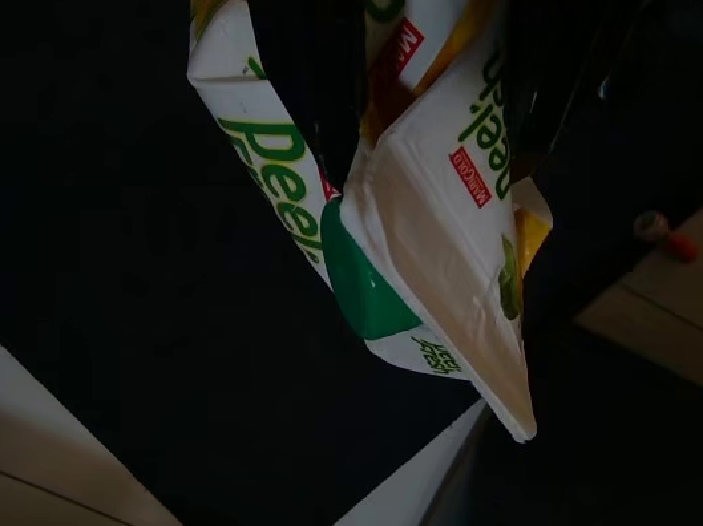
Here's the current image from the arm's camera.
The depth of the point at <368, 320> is 11.2 cm.
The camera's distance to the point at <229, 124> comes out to 12.1 cm.
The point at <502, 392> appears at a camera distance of 9.1 cm.
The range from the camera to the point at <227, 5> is 10.5 cm.
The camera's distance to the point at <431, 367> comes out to 11.7 cm.
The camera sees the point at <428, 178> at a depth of 8.2 cm.
